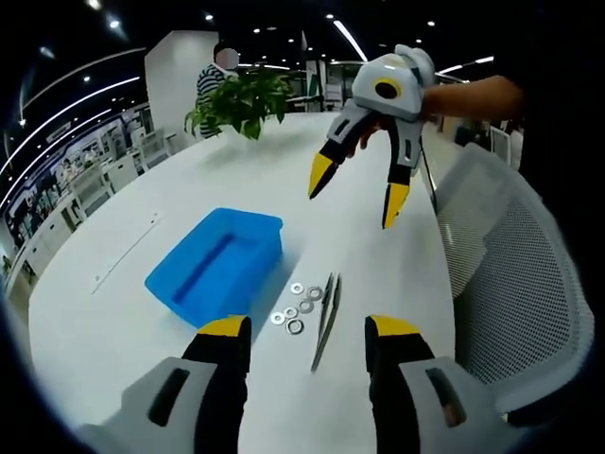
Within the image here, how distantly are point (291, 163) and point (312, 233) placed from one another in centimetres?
31.8

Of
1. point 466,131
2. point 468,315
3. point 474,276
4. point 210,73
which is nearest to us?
point 468,315

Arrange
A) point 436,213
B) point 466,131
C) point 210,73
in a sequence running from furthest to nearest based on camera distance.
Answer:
1. point 466,131
2. point 210,73
3. point 436,213

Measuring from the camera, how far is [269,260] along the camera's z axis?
24.8 centimetres

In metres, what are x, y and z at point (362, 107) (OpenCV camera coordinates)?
(0.065, -0.141, 0.197)

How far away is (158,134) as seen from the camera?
1933mm

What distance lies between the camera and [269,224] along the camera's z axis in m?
0.26

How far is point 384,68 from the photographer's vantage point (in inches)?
5.13

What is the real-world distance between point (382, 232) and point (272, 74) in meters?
0.66

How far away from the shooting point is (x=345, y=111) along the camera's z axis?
20.4 cm

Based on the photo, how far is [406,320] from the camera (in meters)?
0.19

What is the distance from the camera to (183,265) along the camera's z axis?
0.23 meters

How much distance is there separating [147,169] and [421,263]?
2717 millimetres

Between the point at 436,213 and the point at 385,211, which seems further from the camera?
the point at 436,213

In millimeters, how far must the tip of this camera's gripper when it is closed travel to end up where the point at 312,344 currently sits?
86

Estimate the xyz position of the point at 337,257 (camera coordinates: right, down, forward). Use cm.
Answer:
(4.2, 4.1, 26.9)

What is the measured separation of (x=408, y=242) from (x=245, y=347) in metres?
0.28

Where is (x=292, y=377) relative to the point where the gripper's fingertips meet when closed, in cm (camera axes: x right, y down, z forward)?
(-1.7, 8.3, 3.4)

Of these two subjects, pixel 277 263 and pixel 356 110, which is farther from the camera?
pixel 277 263

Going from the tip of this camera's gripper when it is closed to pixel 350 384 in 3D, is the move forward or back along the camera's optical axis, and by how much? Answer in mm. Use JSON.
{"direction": "forward", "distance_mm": 25}

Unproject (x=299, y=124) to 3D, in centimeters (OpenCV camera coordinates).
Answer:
(-4.7, -63.4, 111.0)

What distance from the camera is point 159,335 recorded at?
17.4 centimetres

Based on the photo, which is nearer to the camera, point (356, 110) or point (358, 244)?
point (356, 110)

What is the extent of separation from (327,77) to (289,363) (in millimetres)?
6306

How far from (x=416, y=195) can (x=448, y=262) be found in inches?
6.96

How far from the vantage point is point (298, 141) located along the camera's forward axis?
75.7 centimetres

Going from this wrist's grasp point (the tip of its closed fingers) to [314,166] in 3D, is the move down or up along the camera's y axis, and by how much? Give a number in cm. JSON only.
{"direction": "up", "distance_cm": 12.4}
